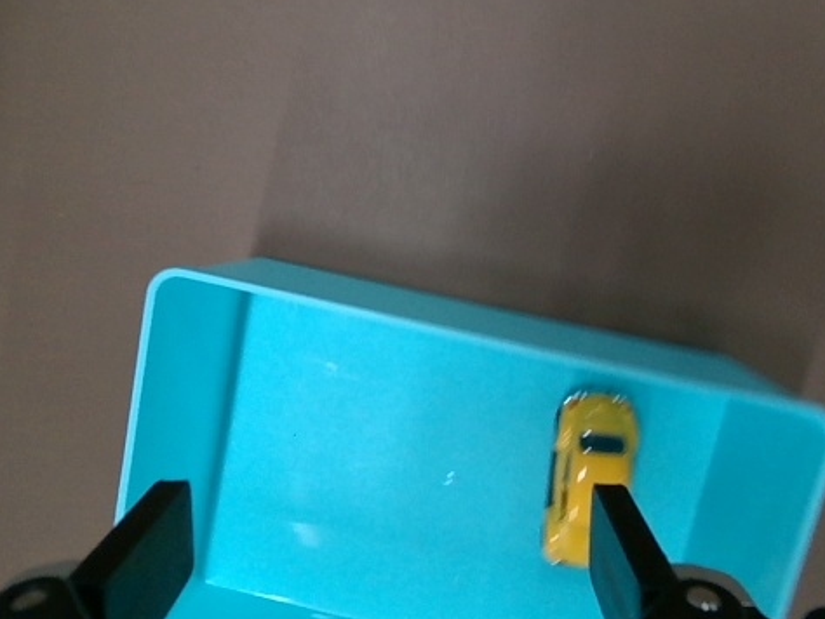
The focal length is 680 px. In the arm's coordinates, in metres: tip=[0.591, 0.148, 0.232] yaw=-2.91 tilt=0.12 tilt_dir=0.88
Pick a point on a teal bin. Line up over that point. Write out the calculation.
Teal bin: pixel (355, 426)
Spot straight below the gripper: (443, 332)
Gap right in the image ≈ -0.064 m
Gap up in the image ≈ -0.091 m
Image right, in the arm's axes = (cos(yaw), sin(yaw)) = (cos(-2.91), sin(-2.91)) = (-0.973, -0.230)
Image up, in the arm's axes = (-sin(yaw), cos(yaw)) = (0.230, -0.973)
Move = gap right × image right + gap up × image up = -0.064 × (-0.973, -0.230) + (-0.091) × (0.230, -0.973) = (0.041, 0.103) m
Target = tip + move = (0.591, 0.148) + (0.041, 0.103) = (0.632, 0.251) m
Length of the move = √(0.041² + 0.103²) = 0.111 m
Lined up already (within 0.02 m)? 0.111 ≥ 0.02, so no
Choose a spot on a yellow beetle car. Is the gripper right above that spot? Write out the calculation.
Yellow beetle car: pixel (596, 430)
Spot straight below the gripper: (443, 332)
Gap right in the image ≈ 0.078 m
Gap up in the image ≈ -0.078 m
Image right, in the arm's axes = (cos(yaw), sin(yaw)) = (cos(-2.91), sin(-2.91)) = (-0.973, -0.230)
Image up, in the arm's axes = (-sin(yaw), cos(yaw)) = (0.230, -0.973)
Move = gap right × image right + gap up × image up = 0.078 × (-0.973, -0.230) + (-0.078) × (0.230, -0.973) = (-0.094, 0.058) m
Target = tip + move = (0.591, 0.148) + (-0.094, 0.058) = (0.497, 0.206) m
Length of the move = √((-0.094)² + 0.058²) = 0.110 m
Lined up (within 0.02 m)? 0.110 ≥ 0.02, so no
